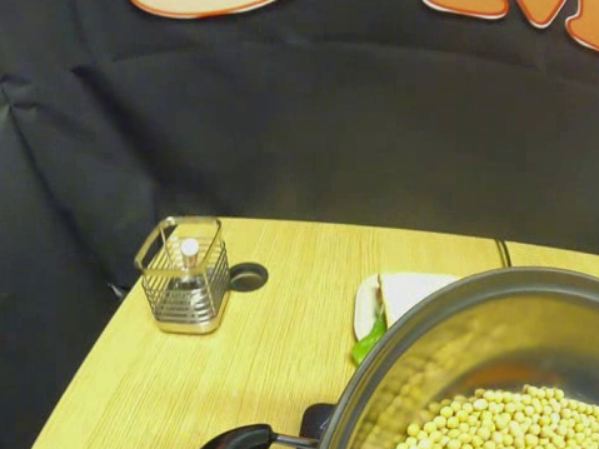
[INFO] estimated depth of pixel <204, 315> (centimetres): 39
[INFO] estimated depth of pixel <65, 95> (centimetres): 54
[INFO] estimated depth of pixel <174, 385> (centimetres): 34
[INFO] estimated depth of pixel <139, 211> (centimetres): 67
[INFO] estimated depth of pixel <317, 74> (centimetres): 52
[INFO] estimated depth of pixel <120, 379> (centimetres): 34
